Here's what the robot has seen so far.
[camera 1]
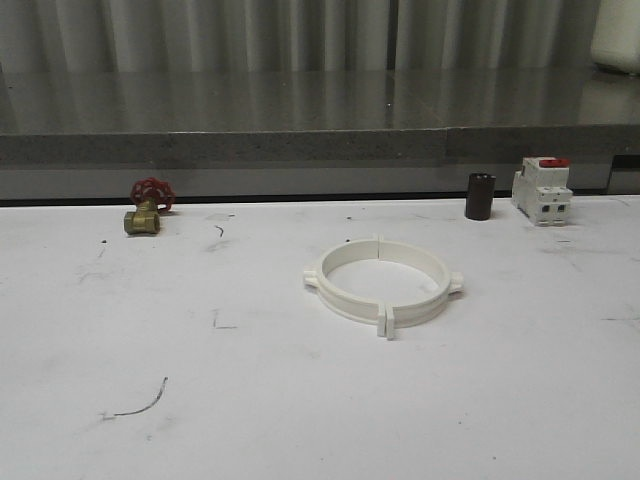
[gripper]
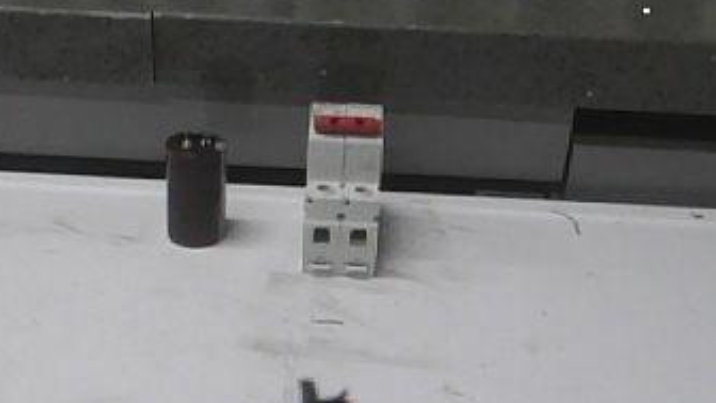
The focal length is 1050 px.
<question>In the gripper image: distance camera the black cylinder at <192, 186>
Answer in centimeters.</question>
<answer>Looking through the camera, the black cylinder at <192, 186> is about 50.8cm away.</answer>
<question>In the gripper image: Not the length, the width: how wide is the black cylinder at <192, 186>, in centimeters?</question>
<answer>The span of the black cylinder at <192, 186> from edge to edge is 2.8cm.</answer>
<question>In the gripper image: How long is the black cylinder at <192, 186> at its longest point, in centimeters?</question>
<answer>The longest measurement of the black cylinder at <192, 186> is around 5.7cm.</answer>
